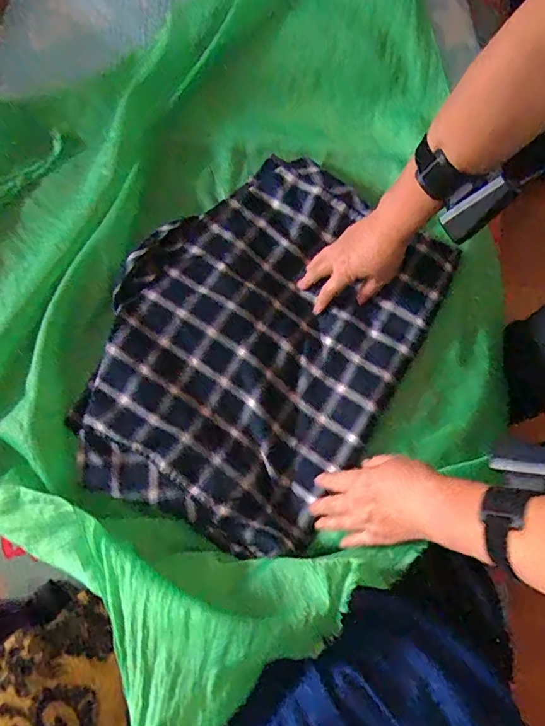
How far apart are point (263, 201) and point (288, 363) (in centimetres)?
24.6

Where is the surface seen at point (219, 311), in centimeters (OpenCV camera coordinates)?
(-6.9, -6.8, 61.0)

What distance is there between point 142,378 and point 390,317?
1.087 feet

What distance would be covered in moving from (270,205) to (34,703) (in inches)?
24.25

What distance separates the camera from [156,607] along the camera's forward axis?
41.5 cm

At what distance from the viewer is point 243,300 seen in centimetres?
62.6

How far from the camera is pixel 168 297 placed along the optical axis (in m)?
0.612

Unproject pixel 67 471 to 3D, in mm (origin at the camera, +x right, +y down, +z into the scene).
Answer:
(-240, 127, 547)

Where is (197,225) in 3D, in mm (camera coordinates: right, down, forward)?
(-106, -193, 657)

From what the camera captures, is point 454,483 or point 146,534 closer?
point 454,483

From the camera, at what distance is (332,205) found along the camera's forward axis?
0.669 m

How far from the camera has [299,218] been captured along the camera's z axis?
66.9 cm

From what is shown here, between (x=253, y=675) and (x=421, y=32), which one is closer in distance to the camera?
(x=253, y=675)

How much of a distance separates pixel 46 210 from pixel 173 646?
685 mm

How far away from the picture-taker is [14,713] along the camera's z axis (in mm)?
384

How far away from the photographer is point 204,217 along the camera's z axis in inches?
26.04

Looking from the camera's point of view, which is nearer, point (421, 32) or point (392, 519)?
point (392, 519)

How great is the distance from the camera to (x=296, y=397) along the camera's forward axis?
59.3 centimetres

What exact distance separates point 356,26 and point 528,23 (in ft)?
1.203

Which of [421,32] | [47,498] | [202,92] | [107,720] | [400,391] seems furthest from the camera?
[202,92]

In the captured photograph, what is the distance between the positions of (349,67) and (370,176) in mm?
152

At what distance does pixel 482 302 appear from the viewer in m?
0.648

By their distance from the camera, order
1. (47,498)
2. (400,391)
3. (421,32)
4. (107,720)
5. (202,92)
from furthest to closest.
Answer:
(202,92)
(421,32)
(400,391)
(47,498)
(107,720)
